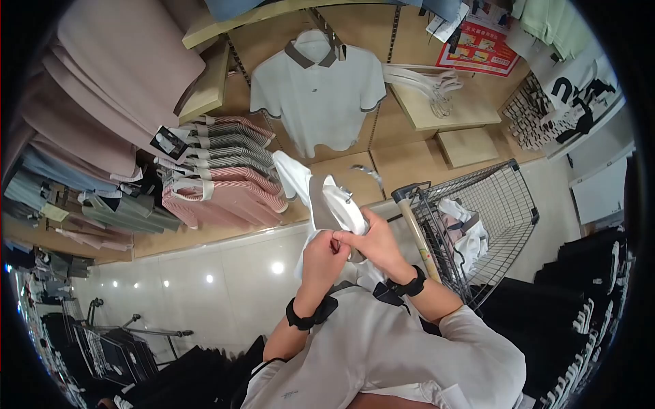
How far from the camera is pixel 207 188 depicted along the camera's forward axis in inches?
25.11

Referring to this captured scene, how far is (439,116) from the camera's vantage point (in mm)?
721

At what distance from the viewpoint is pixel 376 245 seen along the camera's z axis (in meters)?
0.327

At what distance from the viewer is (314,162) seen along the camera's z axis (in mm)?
1415

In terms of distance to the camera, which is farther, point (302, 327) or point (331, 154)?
point (331, 154)

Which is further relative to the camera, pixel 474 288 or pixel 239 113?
pixel 239 113

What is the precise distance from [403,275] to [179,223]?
4.796ft

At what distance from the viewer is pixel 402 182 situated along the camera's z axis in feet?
4.284

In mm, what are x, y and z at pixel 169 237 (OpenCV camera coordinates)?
(-1222, 264, 1335)

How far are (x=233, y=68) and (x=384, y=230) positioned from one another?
2.308 ft

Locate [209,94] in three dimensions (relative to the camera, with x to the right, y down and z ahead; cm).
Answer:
(-26.2, -25.8, 38.8)

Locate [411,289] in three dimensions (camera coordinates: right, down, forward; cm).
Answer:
(16.0, 15.2, 32.8)

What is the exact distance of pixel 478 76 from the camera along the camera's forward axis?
768 millimetres

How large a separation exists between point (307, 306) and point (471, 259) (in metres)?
0.863

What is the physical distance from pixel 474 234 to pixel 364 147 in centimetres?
91.9

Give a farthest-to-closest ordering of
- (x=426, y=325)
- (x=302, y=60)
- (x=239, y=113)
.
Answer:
(x=239, y=113) > (x=302, y=60) > (x=426, y=325)

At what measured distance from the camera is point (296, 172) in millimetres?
425

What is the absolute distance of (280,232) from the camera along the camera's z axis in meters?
1.381

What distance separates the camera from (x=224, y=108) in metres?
0.764

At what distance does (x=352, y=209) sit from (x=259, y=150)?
646 mm

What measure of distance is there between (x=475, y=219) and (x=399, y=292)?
817 millimetres

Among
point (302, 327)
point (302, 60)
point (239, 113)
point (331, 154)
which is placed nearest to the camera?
point (302, 327)
